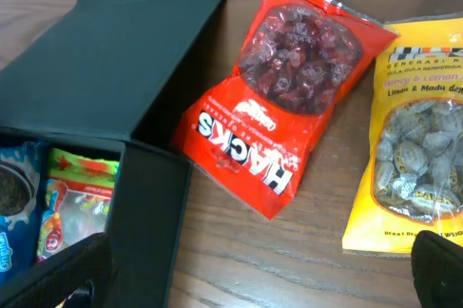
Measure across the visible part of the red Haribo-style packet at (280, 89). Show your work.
True span ≈ 16.1 cm
Edges: (221, 182), (336, 2)
Span in pixels = √((336 - 221)² + (182 - 2)²) = 214 px
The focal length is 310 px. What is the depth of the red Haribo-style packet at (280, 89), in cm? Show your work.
Distance from the camera = focal length × true span / span in pixels = 310 × 16.1 / 214 = 23.3 cm
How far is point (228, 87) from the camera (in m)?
0.231
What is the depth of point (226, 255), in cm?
24.2
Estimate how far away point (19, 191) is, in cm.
26.8
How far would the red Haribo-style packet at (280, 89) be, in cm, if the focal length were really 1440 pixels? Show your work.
Distance from the camera = focal length × true span / span in pixels = 1440 × 16.1 / 214 = 108.3 cm
